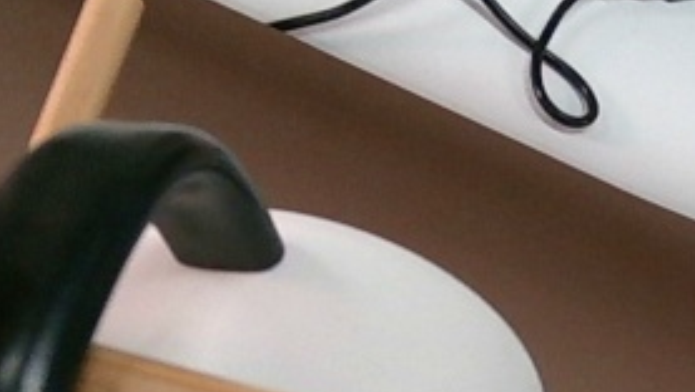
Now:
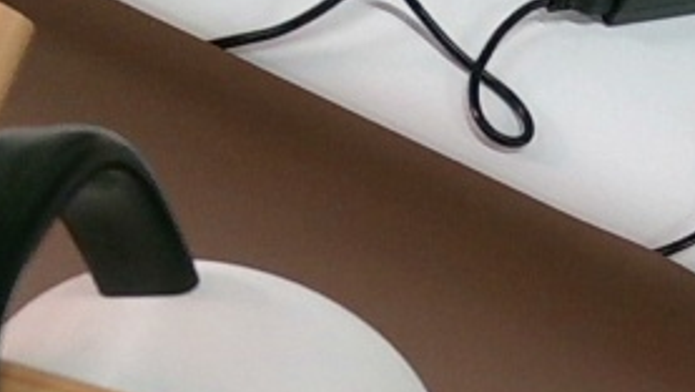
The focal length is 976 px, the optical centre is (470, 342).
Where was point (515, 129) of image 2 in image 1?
[579, 109]
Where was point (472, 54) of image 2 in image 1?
[534, 32]
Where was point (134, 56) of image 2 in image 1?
[193, 40]
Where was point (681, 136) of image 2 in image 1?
out of view
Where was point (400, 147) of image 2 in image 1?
[463, 129]
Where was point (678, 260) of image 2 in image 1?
out of view
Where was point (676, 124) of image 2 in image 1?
out of view
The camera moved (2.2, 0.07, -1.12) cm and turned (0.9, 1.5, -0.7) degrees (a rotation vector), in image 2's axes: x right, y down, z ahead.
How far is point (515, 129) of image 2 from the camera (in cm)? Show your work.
Match in image 1: (579, 109)
Lens distortion: small
Corrected for the turn = (579, 109) rotated by (-0.9, -1.5, 0.7) degrees = (556, 127)
Parallax in x = 556 − 515 = 41 px
Pixels from centre = 556 − 470 = 86 px
Depth = (focal length × move right − pixels from centre × move ahead) / parallax = (976 × 2.2 − 86 × (-1.12)) / 41 = (2147.2 − (-96.32)) / 41 = 2243.52 / 41 = 54.7 cm
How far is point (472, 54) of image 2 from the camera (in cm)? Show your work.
Match in image 1: (534, 32)
Lens distortion: small
Corrected for the turn = (534, 32) rotated by (-0.9, -1.5, 0.7) degrees = (512, 50)
Parallax in x = 512 − 472 = 40 px
Pixels from centre = 512 − 470 = 42 px
Depth = (focal length × move right − pixels from centre × move ahead) / parallax = (976 × 2.2 − 42 × (-1.12)) / 40 = (2147.2 − (-47.04)) / 40 = 2194.24 / 40 = 54.9 cm
